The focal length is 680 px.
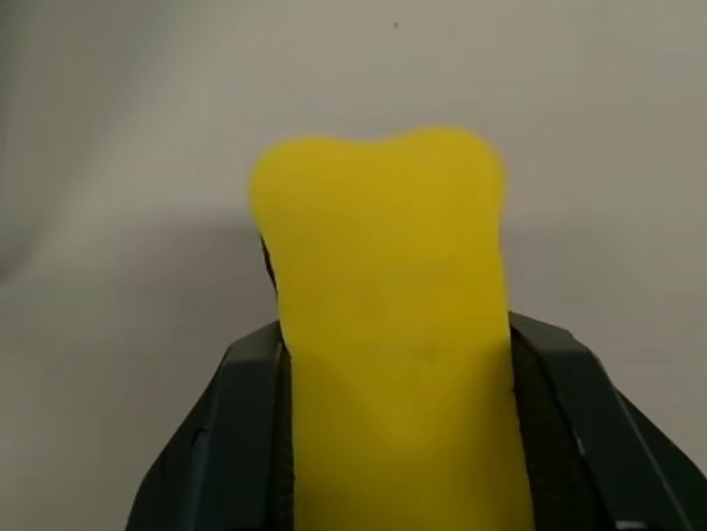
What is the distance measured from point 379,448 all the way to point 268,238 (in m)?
0.031

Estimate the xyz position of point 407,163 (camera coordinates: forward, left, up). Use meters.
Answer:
(0.096, -0.007, 0.014)

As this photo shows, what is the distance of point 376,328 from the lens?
87 mm

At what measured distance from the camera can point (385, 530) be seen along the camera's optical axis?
0.254 ft

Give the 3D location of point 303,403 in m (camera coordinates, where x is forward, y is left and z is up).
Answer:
(0.082, 0.006, -0.017)

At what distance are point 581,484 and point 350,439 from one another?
0.027 meters

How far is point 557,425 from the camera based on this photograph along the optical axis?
0.235ft

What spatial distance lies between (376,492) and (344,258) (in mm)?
30

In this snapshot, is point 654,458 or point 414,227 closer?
point 654,458

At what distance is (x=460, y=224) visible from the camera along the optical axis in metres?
0.093

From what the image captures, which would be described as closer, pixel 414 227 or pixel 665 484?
pixel 665 484

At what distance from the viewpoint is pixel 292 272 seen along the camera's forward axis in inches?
3.49

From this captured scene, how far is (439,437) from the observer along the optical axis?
0.081 meters

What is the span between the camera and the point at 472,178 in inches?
3.78

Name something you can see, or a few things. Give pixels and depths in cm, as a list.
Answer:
- eraser (393, 386): 8.4 cm

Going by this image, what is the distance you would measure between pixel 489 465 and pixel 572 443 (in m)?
0.015

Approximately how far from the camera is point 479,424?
8.2cm
